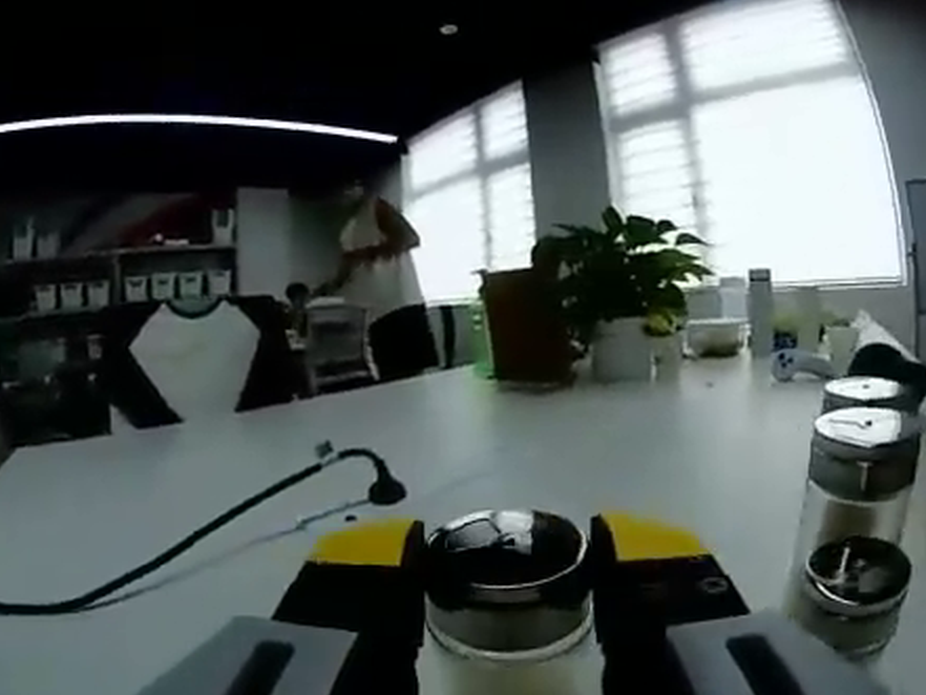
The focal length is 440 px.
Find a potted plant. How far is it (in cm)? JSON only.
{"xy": [616, 276], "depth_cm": 91.7}
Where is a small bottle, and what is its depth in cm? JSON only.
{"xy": [761, 278], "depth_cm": 101.1}
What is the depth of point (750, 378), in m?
0.795
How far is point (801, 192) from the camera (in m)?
1.910
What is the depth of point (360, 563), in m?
0.078
